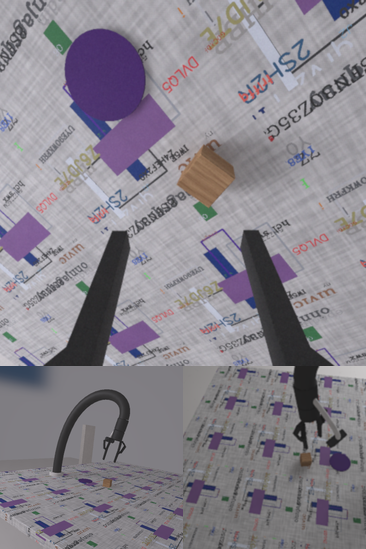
dist the cube located at x=207, y=176 to the coaster located at x=105, y=75, in cm? Just the number.
14.8

Estimate how far from the lens the cube located at x=207, y=176 is. I need it in cm. Just the number.
22.3

Let me know the depth of the coaster located at x=105, y=75. I need it in cm. Just the number.
23.8

How far away from the viewer does point x=258, y=99 sit, in cm? Just the number.
22.9

Where along the depth axis is point x=134, y=95, counting from the camera, in cm? Just the number.
24.1

Which of these is closer to the viewer: point x=204, y=21 or point x=114, y=166?
point x=204, y=21

How far does the camera sit from point x=207, y=141, in cm? Just the number.
25.2

